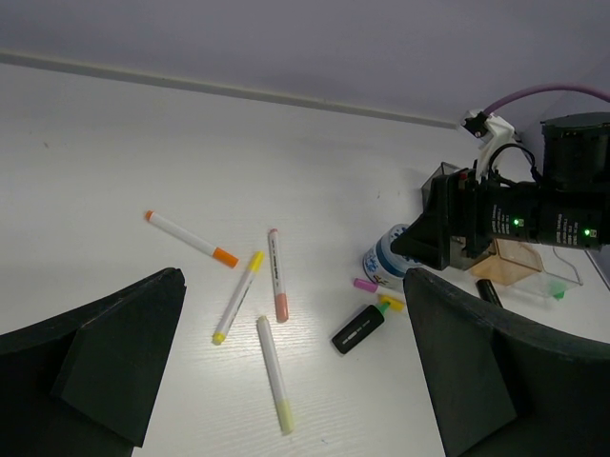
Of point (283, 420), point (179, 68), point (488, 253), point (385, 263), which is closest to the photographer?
point (283, 420)

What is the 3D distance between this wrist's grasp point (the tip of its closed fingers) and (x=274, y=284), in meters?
0.310

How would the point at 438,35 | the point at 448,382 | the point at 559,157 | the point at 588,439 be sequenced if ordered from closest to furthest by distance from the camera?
the point at 588,439 < the point at 448,382 < the point at 559,157 < the point at 438,35

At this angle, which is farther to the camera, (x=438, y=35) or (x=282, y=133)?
(x=438, y=35)

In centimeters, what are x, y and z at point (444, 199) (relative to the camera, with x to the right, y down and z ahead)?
(13.8, -3.5, 37.4)

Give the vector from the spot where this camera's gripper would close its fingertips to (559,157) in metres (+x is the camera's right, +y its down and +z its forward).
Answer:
(0.220, -0.081, 0.165)

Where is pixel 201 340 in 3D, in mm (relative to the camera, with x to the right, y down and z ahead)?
(-112, 113, 393)

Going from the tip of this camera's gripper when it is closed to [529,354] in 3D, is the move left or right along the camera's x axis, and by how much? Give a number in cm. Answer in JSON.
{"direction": "right", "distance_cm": 4.6}

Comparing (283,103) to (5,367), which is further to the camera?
(283,103)

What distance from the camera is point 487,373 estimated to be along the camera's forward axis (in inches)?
3.26

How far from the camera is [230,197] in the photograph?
503mm

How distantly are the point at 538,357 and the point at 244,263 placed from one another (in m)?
0.412

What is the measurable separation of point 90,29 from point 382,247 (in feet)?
1.678

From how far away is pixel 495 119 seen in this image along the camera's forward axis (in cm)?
37.4

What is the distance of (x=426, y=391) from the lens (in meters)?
0.455

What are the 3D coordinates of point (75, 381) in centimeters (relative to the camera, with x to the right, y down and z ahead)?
(-5.2, 3.3, 8.2)

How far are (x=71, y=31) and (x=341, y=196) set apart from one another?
1.485ft

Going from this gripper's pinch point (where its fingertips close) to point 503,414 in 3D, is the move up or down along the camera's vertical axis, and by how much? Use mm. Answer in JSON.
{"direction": "down", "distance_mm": 21}

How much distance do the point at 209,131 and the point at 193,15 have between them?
16.8 cm

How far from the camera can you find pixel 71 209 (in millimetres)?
416

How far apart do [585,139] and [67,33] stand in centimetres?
64.4

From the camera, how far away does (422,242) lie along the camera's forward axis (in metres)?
0.419

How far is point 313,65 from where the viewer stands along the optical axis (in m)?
0.653

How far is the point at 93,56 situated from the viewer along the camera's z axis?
0.560m

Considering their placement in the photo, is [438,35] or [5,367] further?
[438,35]

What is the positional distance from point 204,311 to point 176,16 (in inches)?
16.80

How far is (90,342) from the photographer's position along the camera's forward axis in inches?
3.44
